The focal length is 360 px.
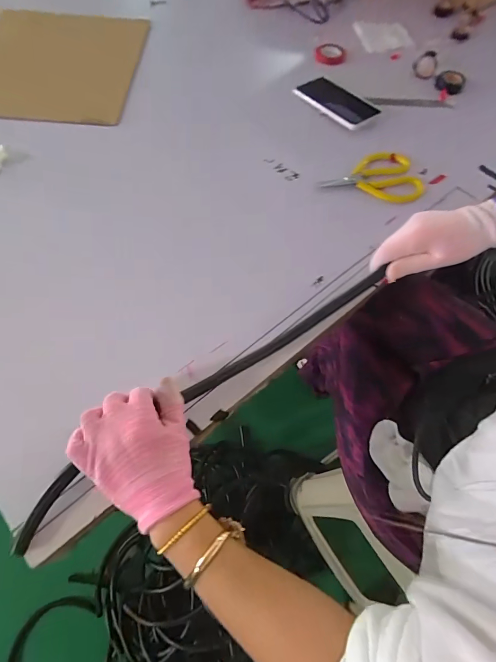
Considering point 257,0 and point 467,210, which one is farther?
point 257,0

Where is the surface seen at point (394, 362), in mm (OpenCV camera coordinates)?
(226, 48, 557)

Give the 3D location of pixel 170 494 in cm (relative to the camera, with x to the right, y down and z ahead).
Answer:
(-6.8, 14.4, 31.8)

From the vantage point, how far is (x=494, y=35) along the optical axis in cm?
76.9

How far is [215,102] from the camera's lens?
64.2 cm

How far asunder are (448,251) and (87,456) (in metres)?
0.444

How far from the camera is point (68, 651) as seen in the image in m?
0.792

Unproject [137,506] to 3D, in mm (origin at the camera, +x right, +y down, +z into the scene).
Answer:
(-100, 158, 326)

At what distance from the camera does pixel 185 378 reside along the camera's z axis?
1.318ft

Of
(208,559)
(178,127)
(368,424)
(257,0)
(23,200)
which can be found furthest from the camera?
(257,0)

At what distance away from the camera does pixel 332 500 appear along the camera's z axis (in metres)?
0.685

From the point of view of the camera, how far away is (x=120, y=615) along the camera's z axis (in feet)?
2.710

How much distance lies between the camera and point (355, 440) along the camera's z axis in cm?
52.6

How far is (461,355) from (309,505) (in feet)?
1.654

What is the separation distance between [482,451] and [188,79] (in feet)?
2.221

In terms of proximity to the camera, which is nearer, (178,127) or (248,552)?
(248,552)

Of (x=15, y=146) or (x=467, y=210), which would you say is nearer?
(x=467, y=210)

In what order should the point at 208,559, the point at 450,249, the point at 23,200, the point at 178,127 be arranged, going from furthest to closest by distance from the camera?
1. the point at 178,127
2. the point at 23,200
3. the point at 450,249
4. the point at 208,559

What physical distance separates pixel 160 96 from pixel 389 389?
60.2cm

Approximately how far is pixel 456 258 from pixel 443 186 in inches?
8.97

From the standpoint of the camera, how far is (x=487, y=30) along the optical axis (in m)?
0.795

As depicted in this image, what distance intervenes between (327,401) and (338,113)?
0.762 meters

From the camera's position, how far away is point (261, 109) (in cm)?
67.0
